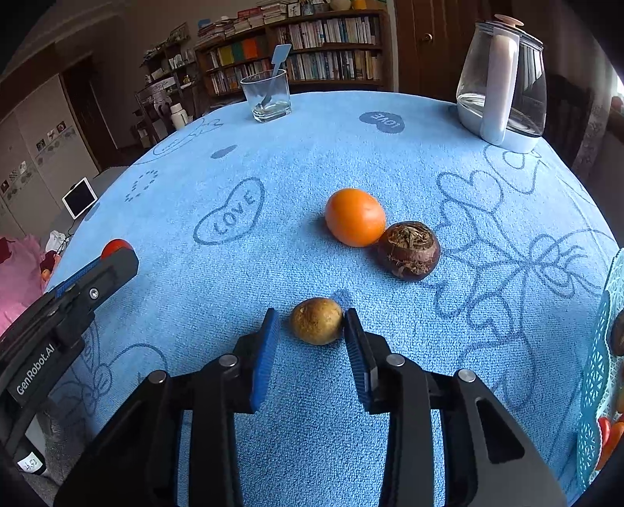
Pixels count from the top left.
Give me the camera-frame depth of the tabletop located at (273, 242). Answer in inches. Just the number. 6.8
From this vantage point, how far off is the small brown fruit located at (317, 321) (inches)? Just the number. 4.4
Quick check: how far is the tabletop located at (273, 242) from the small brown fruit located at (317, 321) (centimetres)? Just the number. 7.8
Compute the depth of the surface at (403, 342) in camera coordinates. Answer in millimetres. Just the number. 116
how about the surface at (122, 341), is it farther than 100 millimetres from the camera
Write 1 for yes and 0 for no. 1
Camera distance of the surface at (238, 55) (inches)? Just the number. 54.2
